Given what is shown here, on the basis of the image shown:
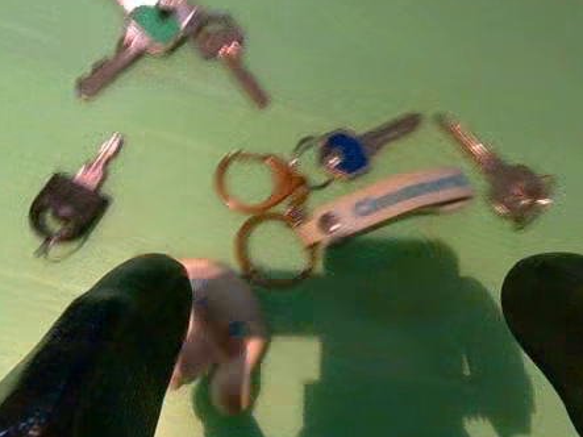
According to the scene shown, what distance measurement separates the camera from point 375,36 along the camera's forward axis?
20.4 cm

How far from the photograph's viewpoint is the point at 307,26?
0.20 meters

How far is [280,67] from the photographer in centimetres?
19.4

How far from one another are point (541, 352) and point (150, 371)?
0.218ft

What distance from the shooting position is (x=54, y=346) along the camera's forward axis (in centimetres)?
6.9

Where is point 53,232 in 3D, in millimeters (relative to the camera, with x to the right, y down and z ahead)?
(-73, 4, 165)

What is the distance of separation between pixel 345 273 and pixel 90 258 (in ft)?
0.26

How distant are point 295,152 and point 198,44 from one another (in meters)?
0.05

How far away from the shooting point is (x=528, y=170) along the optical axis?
7.50 inches

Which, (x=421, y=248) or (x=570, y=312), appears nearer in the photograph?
(x=570, y=312)

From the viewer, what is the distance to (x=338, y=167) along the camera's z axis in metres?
0.18

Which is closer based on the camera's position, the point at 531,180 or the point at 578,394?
the point at 578,394

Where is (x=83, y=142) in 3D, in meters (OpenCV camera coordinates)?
(-0.068, -0.024, 0.176)

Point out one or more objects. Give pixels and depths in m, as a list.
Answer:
- black-headed key (67, 203): 0.166 m
- tag (387, 202): 0.171 m

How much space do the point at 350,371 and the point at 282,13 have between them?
132 millimetres

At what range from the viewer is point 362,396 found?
0.530ft

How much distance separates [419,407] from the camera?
0.16 meters
